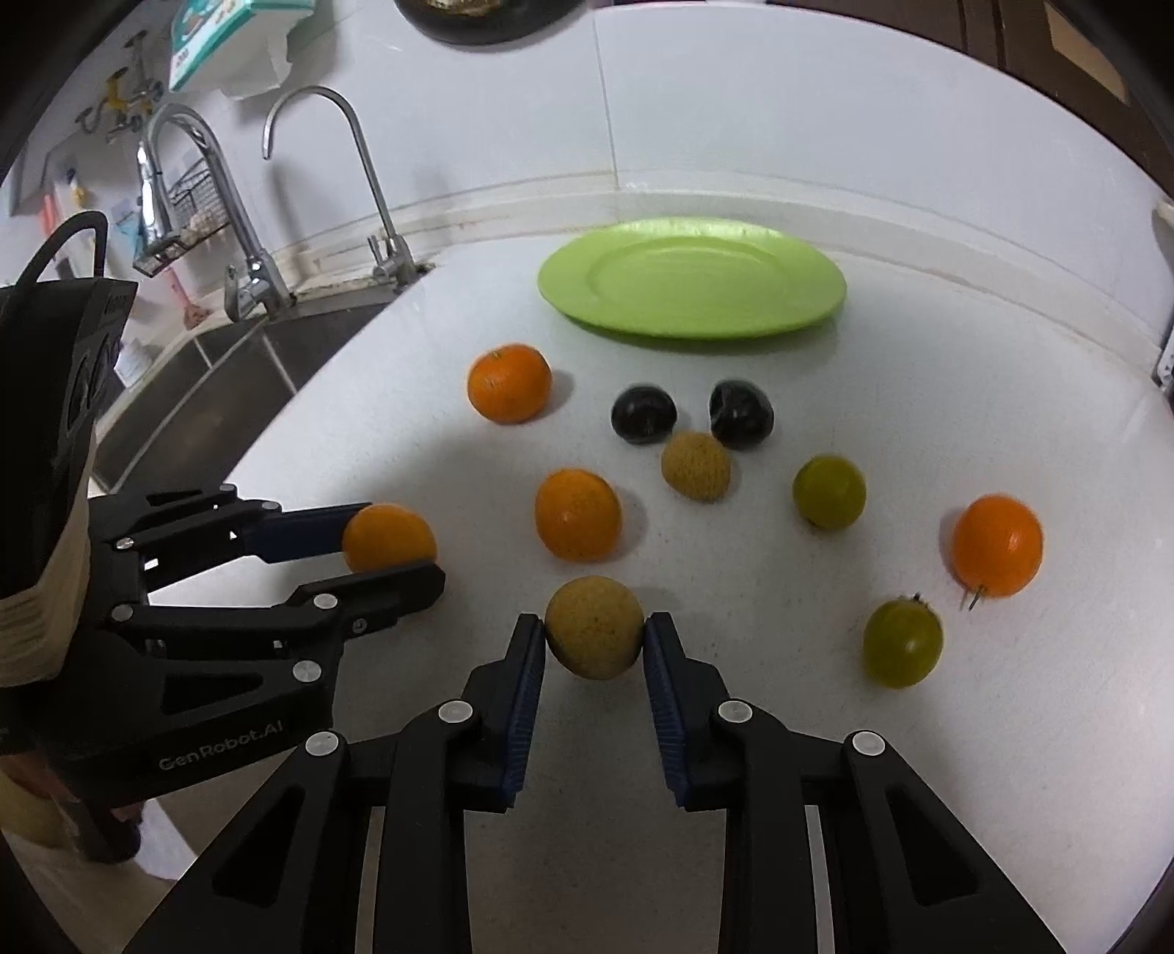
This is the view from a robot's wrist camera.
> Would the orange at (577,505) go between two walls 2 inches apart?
Yes
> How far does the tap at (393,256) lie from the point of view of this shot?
38.4 centimetres
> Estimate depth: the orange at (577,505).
14.8 centimetres
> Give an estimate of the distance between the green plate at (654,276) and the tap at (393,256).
28.1 centimetres
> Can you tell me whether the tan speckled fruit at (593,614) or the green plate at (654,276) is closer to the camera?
The tan speckled fruit
